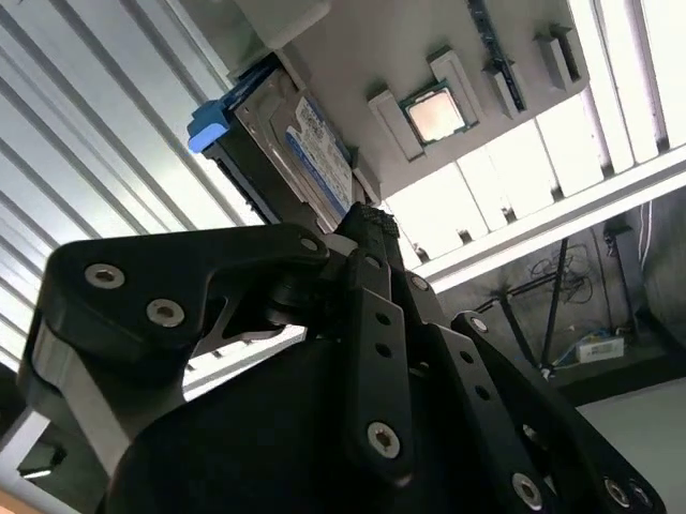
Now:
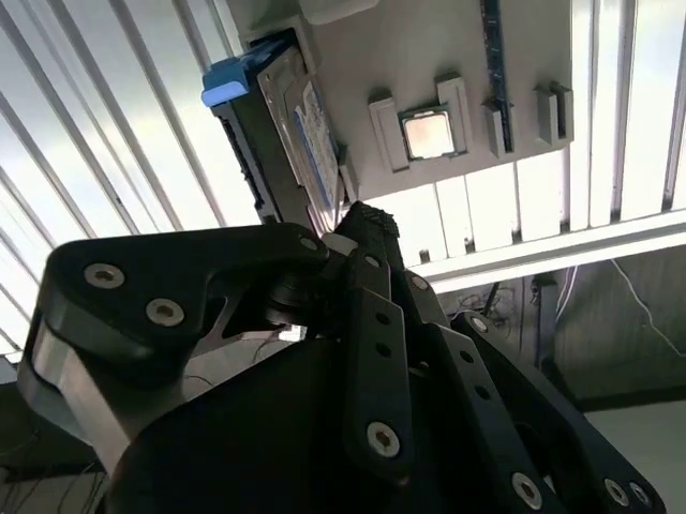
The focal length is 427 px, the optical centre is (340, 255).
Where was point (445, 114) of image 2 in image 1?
[446, 90]
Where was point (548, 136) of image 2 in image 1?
[561, 83]
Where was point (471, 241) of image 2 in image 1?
[509, 210]
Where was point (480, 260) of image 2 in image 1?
[524, 227]
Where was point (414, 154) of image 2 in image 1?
[426, 138]
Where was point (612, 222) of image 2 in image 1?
[661, 152]
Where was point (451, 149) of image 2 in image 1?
[462, 123]
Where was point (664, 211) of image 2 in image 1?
out of view
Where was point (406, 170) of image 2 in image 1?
[422, 156]
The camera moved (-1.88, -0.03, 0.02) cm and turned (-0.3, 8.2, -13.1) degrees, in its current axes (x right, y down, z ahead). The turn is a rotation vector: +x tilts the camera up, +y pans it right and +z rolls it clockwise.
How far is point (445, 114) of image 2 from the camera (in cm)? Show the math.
Match in image 1: (446, 90)
Lens distortion: small
Corrected for the turn = (446, 90) rotated by (0.3, -8.2, 13.1) degrees = (417, 113)
Parallax in x = 417 - 445 = -28 px
Pixels from centre = 417 - 340 = 77 px
Depth = (focal length * move right - pixels from centre * move ahead) / parallax = (427 * (-1.88) - 77 * 0.02) / (-28) = (-802.76 - 1.54) / (-28) = -804.3 / (-28) = 28.7 cm
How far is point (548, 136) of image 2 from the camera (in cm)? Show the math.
Match in image 1: (561, 83)
Lens distortion: small
Corrected for the turn = (561, 83) rotated by (0.3, -8.2, 13.1) degrees = (520, 136)
Parallax in x = 520 - 548 = -28 px
Pixels from centre = 520 - 340 = 180 px
Depth = (focal length * move right - pixels from centre * move ahead) / parallax = (427 * (-1.88) - 180 * 0.02) / (-28) = (-802.76 - 3.6) / (-28) = -806.36 / (-28) = 28.8 cm
